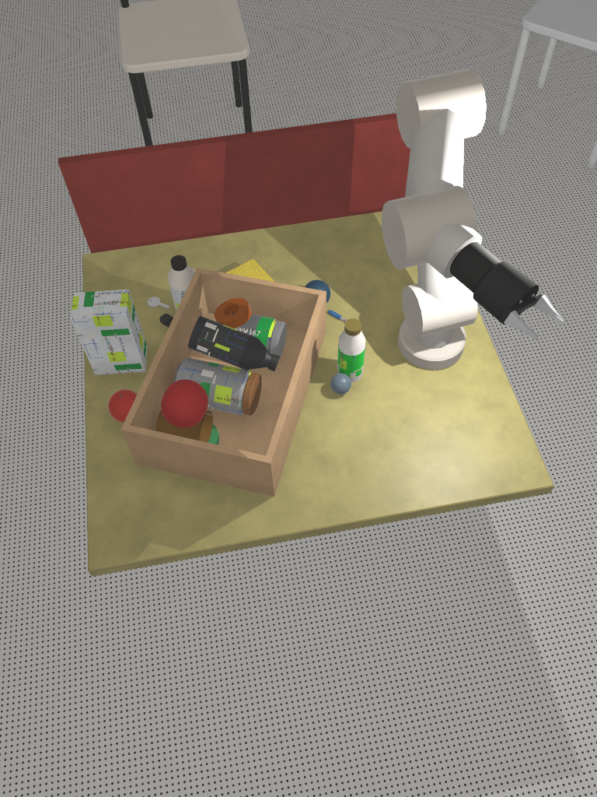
| the surface at (x=274, y=463) camera range | 3.8 ft |
| shallower of the jar at (x=223, y=385) and the key at (x=156, y=303) | The jar |
| distant one of the surface at (x=64, y=324), the surface at (x=247, y=346) | The surface at (x=64, y=324) |
| the bottle at (x=351, y=350) distance from viewpoint | 4.2 ft |
| farther object (the surface at (x=582, y=348) | the surface at (x=263, y=329)) | The surface at (x=582, y=348) |
| real distance the jar at (x=223, y=385) to the surface at (x=247, y=346) | 0.3 ft |
